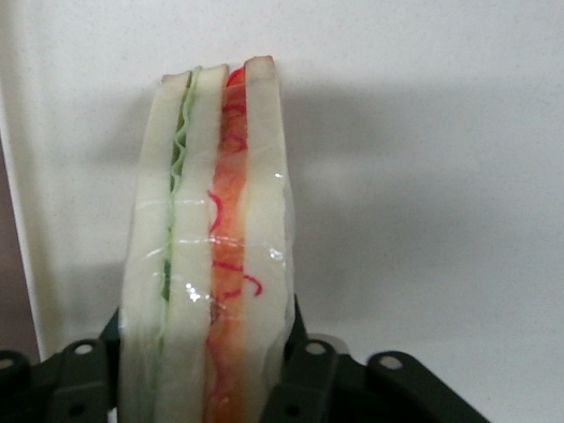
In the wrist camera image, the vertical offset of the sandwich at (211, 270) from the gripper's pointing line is 3.6cm up.
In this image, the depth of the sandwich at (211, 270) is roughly 11.1cm.
